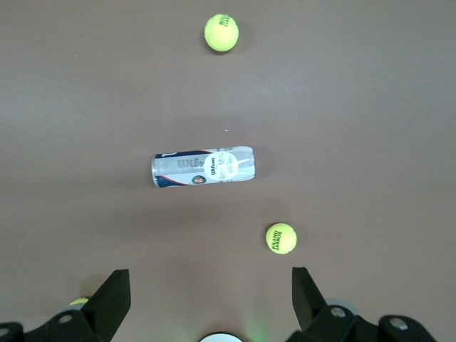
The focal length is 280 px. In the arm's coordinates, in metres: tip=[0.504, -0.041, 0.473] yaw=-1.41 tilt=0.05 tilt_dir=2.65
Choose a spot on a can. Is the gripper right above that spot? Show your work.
Can: pixel (229, 164)
Going straight down, the gripper lands at: (228, 169)
Error right in the image ~ 0.001 m
Error up in the image ~ 0.010 m
Image right, in the arm's axes = (cos(yaw), sin(yaw)) = (cos(-1.41), sin(-1.41)) = (0.160, -0.987)
Image up, in the arm's axes = (-sin(yaw), cos(yaw)) = (0.987, 0.160)
Move = error right * image right + error up * image up = 0.001 * (0.160, -0.987) + 0.010 * (0.987, 0.160) = (0.010, 0.001) m
Target = tip + move = (0.504, -0.041) + (0.010, 0.001) = (0.514, -0.040) m
Length of the move = sqrt(0.010**2 + 0.001**2) = 0.010 m
Lined up (within 0.02 m)? 0.010 < 0.02, so yes
